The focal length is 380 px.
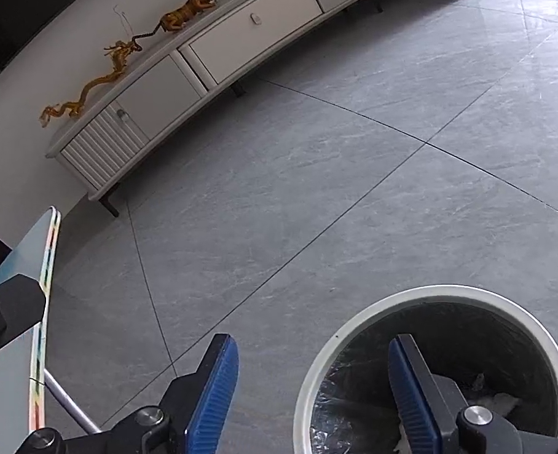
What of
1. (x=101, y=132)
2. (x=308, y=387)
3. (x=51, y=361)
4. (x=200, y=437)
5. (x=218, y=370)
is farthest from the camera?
(x=101, y=132)

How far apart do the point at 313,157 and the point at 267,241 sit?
0.954 feet

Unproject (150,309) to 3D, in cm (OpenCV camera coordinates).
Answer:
(-36.0, 22.3, 99.7)

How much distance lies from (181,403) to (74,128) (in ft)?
4.805

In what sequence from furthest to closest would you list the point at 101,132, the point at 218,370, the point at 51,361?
the point at 101,132 > the point at 51,361 > the point at 218,370

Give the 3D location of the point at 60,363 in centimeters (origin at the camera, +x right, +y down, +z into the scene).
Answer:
(-76.3, 45.2, 108.2)

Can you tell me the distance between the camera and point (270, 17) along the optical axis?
1393 millimetres

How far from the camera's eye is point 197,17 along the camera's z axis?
136.4cm

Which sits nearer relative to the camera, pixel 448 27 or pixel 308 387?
pixel 308 387

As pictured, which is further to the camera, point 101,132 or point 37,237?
point 101,132

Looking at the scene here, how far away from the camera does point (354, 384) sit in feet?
1.233

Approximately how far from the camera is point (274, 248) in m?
0.899

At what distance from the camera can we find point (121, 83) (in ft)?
4.120

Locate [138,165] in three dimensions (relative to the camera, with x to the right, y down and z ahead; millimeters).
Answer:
(-668, -296, 1697)

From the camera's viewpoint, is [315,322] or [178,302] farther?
[178,302]

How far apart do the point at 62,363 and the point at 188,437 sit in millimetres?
1297

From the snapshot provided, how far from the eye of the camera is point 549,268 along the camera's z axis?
1.732 feet

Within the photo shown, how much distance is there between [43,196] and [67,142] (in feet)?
1.552

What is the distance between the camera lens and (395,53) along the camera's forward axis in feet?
4.048

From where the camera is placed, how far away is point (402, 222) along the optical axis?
29.83 inches

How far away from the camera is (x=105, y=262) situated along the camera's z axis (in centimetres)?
130.9

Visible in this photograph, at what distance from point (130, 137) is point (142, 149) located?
0.243 ft

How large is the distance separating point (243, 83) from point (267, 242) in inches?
41.94
